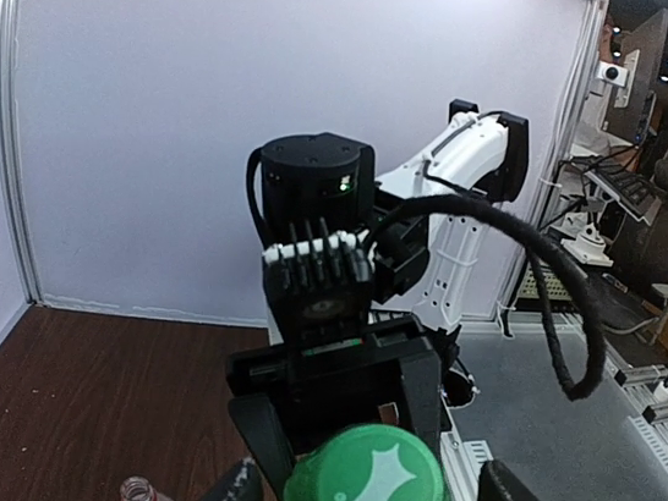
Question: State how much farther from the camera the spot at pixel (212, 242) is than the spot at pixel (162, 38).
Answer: 16.5 centimetres.

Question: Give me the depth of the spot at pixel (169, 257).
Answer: 73.4 centimetres.

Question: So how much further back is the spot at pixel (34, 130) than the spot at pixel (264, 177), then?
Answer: 38.1 centimetres.

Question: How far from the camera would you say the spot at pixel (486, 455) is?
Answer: 52.4 centimetres.

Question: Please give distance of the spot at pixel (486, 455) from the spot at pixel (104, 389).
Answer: 58.6 centimetres.

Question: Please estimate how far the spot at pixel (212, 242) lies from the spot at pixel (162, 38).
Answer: 36.7 centimetres.

